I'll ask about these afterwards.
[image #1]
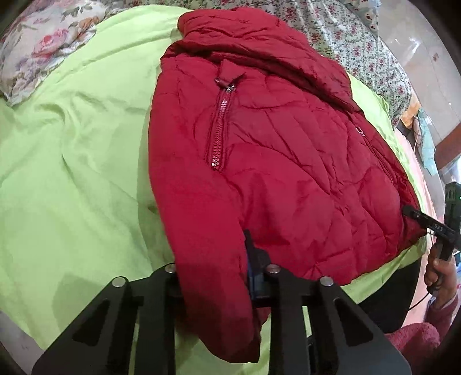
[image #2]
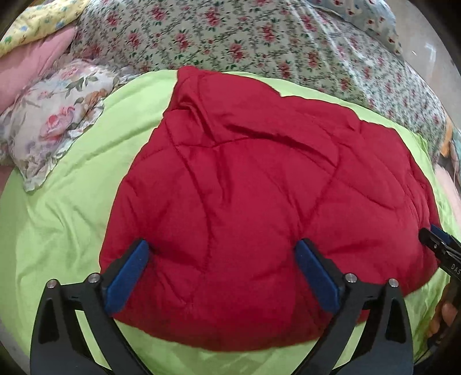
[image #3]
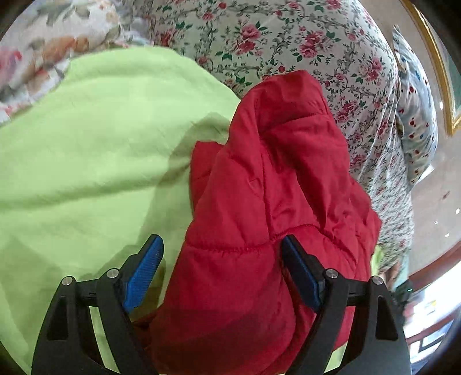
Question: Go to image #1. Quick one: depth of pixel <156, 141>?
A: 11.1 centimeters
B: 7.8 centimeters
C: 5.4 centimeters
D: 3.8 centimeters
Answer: A

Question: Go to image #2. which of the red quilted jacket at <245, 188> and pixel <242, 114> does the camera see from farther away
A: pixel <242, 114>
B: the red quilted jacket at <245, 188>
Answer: A

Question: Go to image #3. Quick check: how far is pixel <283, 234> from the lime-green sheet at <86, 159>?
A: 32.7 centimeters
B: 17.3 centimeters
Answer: B

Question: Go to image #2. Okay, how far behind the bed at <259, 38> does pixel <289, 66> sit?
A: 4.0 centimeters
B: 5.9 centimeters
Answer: B

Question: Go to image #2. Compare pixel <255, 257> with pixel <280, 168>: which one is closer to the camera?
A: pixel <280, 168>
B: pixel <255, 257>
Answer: B

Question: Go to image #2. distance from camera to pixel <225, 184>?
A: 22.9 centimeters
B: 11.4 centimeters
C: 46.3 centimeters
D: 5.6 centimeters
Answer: B

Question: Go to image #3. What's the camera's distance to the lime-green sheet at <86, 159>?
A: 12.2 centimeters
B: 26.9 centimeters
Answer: A

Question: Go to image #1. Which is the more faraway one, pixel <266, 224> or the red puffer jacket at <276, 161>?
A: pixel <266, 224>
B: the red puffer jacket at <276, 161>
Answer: B

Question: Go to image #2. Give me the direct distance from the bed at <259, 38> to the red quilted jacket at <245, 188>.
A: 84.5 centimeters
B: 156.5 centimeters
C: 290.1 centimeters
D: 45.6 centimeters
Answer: D

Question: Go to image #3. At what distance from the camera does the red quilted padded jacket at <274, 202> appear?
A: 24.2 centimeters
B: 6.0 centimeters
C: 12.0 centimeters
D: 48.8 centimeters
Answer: C

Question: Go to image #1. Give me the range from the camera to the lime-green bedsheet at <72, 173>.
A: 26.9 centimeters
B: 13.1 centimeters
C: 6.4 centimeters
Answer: B

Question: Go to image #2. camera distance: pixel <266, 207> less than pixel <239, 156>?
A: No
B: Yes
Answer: B

